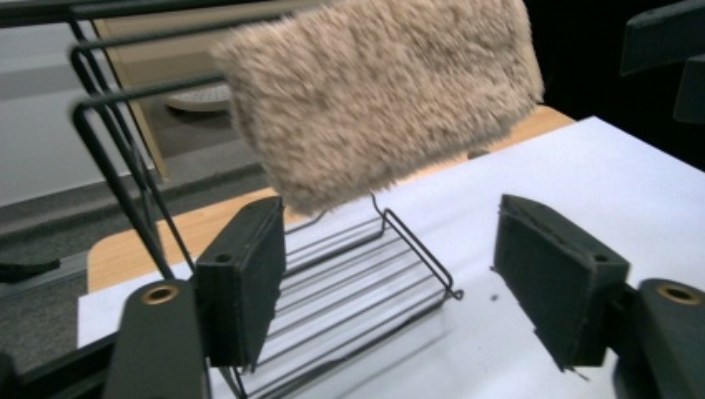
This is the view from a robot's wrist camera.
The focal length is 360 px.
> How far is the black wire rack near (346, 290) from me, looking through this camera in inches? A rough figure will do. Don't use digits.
Fourteen inches
